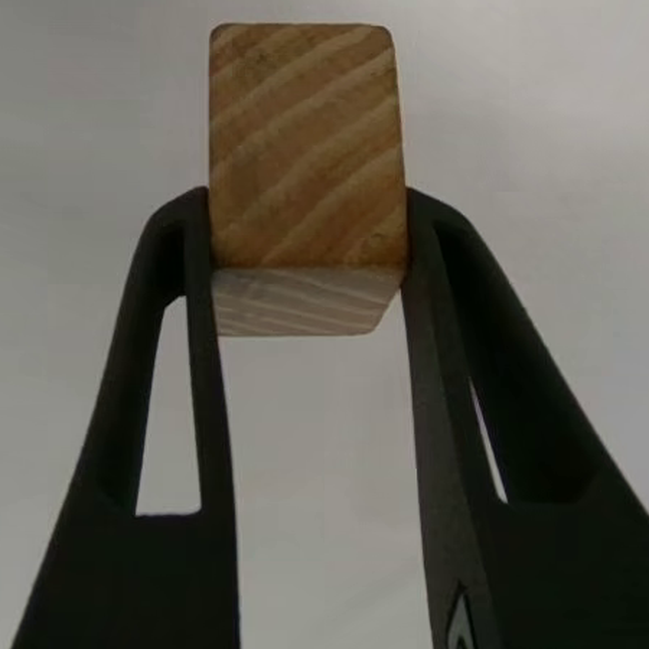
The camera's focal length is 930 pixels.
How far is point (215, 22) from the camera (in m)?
0.198
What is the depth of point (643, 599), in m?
0.071
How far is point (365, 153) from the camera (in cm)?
11.4
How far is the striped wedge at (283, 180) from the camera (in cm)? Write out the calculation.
True size ≈ 2.4 cm
Edges: (208, 180), (404, 180)
Size in the image = 404 - 208 = 196 px
Depth = focal length * true size / size in the image = 930 * 2.4 / 196 = 11.4 cm
